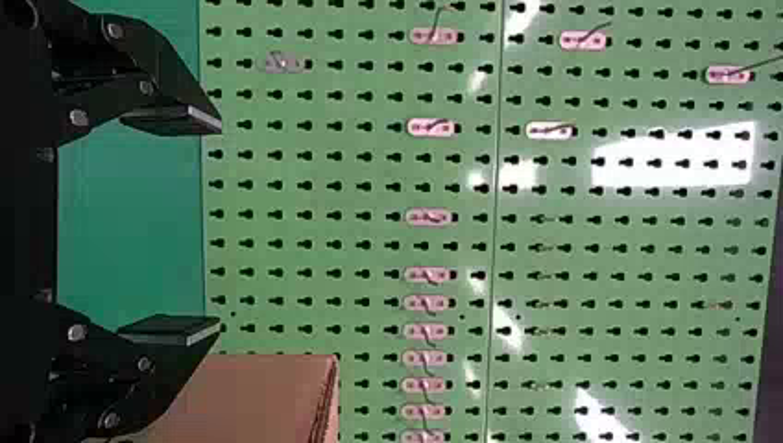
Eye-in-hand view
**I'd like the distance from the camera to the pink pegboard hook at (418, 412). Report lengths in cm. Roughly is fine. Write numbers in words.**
seventy-nine centimetres

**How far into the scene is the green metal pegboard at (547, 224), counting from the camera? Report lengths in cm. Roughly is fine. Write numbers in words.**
seventy-six centimetres

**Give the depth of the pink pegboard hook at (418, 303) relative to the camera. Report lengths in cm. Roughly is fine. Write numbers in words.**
seventy-seven centimetres

